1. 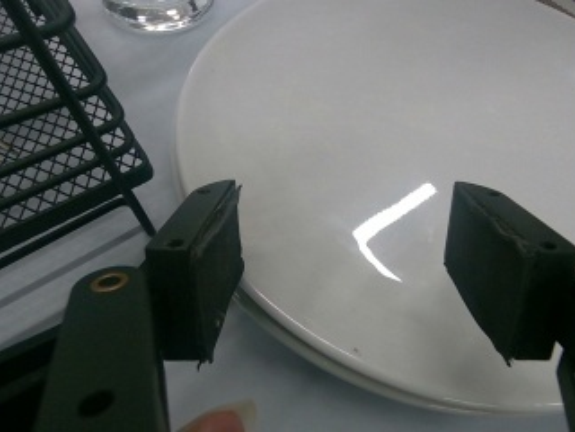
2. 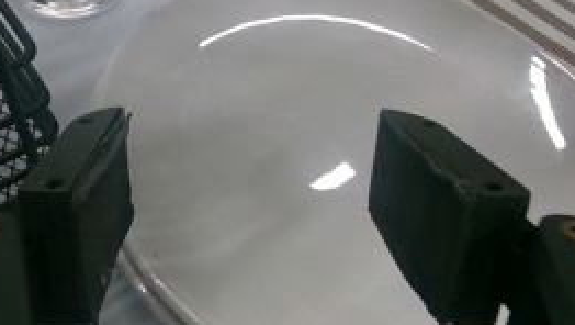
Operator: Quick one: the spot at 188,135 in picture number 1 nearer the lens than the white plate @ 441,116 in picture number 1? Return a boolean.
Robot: True
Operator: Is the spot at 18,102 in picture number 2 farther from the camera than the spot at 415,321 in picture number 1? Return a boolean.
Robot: False
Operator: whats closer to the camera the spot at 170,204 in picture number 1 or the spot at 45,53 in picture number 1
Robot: spot at 45,53 in picture number 1
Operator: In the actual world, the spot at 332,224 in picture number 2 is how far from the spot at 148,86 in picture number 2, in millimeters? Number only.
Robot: 87
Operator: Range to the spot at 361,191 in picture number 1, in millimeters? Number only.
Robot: 148
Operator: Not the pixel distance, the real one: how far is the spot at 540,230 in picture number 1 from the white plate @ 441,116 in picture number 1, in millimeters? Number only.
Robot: 109
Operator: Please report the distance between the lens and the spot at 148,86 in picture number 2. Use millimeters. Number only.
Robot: 180
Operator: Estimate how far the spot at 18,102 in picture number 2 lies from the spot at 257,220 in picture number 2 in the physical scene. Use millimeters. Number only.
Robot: 91
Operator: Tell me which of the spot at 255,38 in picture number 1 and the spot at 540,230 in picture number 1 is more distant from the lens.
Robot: spot at 255,38 in picture number 1
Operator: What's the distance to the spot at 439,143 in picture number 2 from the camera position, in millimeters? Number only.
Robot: 93
